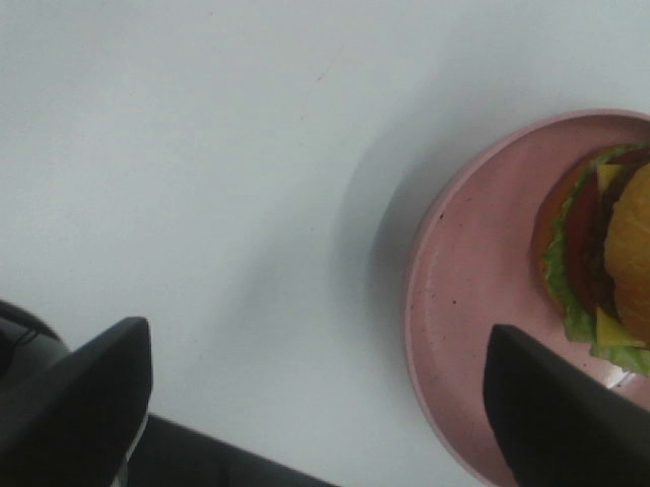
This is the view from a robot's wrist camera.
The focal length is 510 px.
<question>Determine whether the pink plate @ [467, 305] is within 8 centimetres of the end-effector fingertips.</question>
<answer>No</answer>
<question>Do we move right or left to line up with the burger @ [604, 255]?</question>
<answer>right</answer>
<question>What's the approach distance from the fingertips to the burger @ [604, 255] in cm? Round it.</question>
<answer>11</answer>
